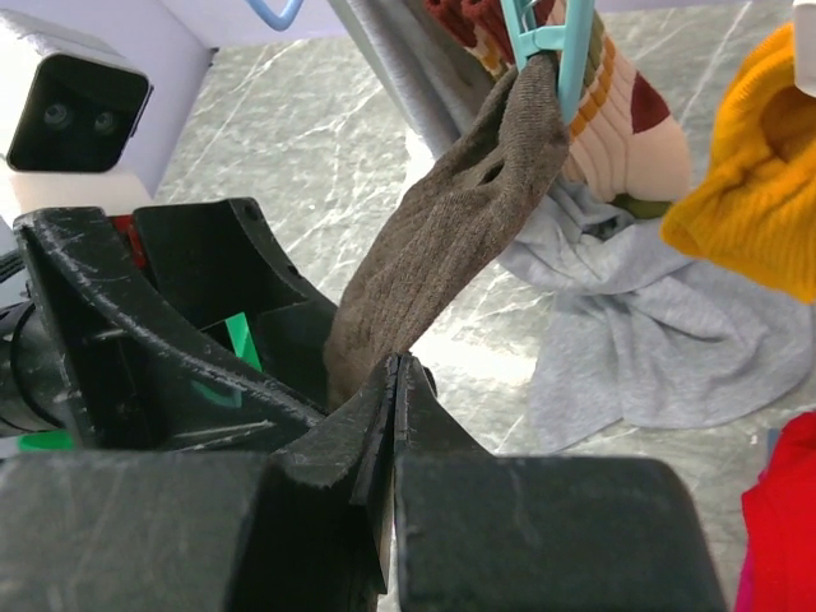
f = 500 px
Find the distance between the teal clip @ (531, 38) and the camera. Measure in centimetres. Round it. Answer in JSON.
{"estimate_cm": 15}
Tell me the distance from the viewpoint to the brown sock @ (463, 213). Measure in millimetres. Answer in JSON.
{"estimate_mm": 153}
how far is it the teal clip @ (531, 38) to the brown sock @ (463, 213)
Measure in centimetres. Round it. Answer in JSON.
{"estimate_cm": 6}
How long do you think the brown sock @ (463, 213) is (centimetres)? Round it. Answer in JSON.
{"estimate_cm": 12}
